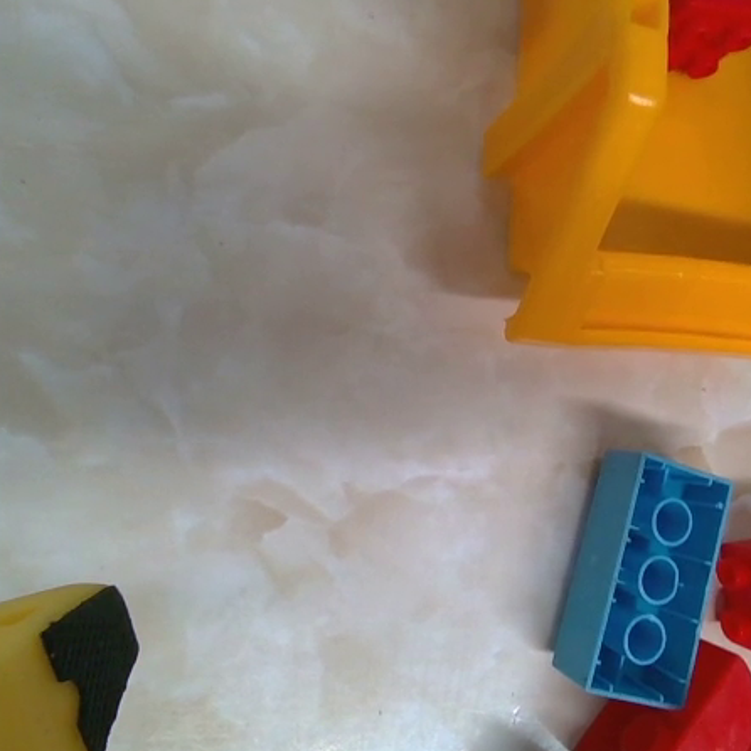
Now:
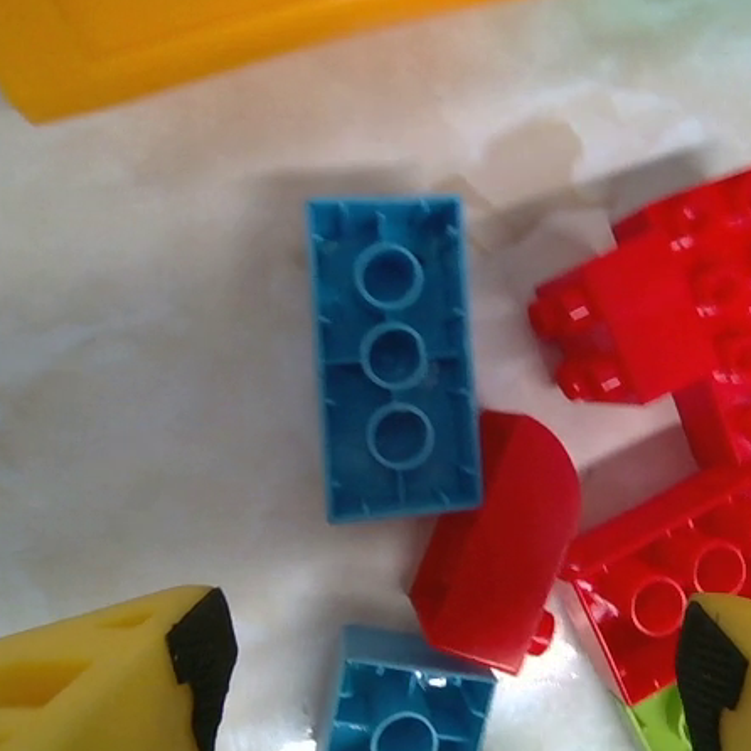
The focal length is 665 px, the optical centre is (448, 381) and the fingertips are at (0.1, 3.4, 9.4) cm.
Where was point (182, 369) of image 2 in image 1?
[482, 523]
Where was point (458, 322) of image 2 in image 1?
[705, 569]
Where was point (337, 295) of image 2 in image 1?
[633, 522]
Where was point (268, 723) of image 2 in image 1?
out of view
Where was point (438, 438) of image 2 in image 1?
[665, 648]
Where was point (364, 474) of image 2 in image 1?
[613, 658]
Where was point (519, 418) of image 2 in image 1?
[735, 656]
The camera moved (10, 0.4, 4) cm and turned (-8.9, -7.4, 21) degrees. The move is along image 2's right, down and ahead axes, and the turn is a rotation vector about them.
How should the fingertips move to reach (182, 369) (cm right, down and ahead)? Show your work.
In image 1: (482, 523)
Lens distortion: small
Corrected for the turn = (482, 523) rotated by (8.9, 7.4, -21) degrees = (596, 384)
Disparity in x = 596 - 182 = 414 px
Pixels from centre = 596 - 448 = 148 px
Depth = (focal length * move right - pixels from centre * move ahead) / disparity = (665 * 10 - 148 * 4) / 414 = (6650 - 592) / 414 = 6058 / 414 = 14.6 cm
Right of the camera = (x - centre x) * depth / focal length = (182 - 448) * 14.6 / 665 = -5.8 cm
Down from the camera = (y - centre y) * depth / focal length = (369 - 381) * 14.6 / 665 = -0.3 cm
Offset = (right, down, depth) - fingertips = (-5.8, -0.3, 14.6) - (0.1, 3.4, 9.4) = (-5.9, -3.7, 5.2) cm
Between the fingers? no
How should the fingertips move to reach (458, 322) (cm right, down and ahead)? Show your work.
In image 1: (705, 569)
Lens distortion: small
Corrected for the turn = (705, 569) rotated by (8.9, 7.4, -21) degrees = (836, 348)
Disparity in x = 836 - 458 = 378 px
Pixels from centre = 836 - 448 = 388 px
Depth = (focal length * move right - pixels from centre * move ahead) / disparity = (665 * 10 - 388 * 4) / 378 = (6650 - 1552) / 378 = 5098 / 378 = 13.5 cm
Right of the camera = (x - centre x) * depth / focal length = (458 - 448) * 13.5 / 665 = 0.2 cm
Down from the camera = (y - centre y) * depth / focal length = (322 - 381) * 13.5 / 665 = -1.2 cm
Offset = (right, down, depth) - fingertips = (0.2, -1.2, 13.5) - (0.1, 3.4, 9.4) = (0.1, -4.6, 4.1) cm
Between the fingers? no
